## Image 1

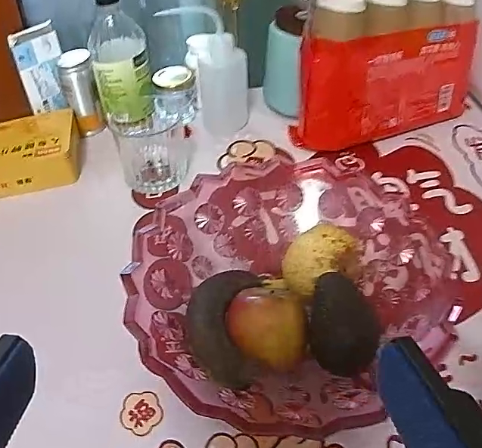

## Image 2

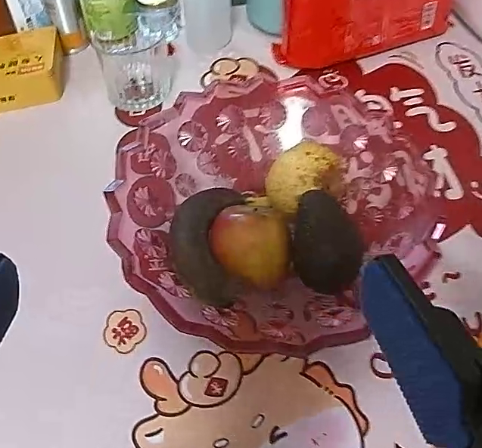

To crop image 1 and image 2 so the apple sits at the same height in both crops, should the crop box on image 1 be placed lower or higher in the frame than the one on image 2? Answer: lower
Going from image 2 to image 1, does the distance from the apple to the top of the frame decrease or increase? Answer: increase
